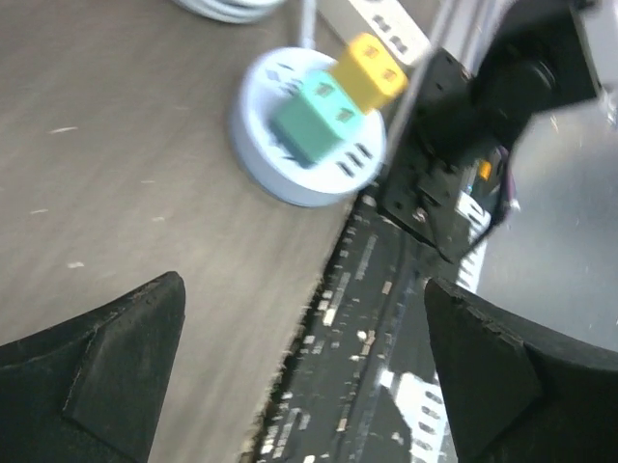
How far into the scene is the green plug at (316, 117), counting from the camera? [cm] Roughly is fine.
Looks like 23 cm.
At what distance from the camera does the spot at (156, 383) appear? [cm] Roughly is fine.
It's 12 cm away.
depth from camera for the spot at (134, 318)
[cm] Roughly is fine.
It's 11 cm away.
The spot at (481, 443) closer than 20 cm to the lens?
Yes.
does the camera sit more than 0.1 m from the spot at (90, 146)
Yes.
